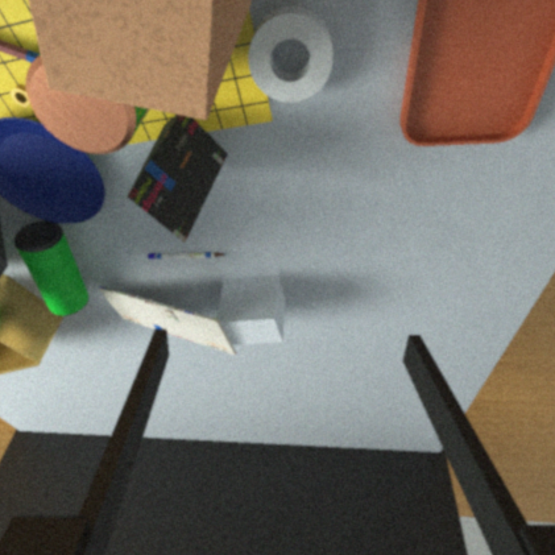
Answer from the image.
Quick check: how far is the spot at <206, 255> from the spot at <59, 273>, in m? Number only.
0.18

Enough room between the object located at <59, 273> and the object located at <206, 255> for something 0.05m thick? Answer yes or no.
Yes

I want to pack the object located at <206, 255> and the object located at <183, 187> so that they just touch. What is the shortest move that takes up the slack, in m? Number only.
0.12

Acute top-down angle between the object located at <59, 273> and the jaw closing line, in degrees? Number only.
87

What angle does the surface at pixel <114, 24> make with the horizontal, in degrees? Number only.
0

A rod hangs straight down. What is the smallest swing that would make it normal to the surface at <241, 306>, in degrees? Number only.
90

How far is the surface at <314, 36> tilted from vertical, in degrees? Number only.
90

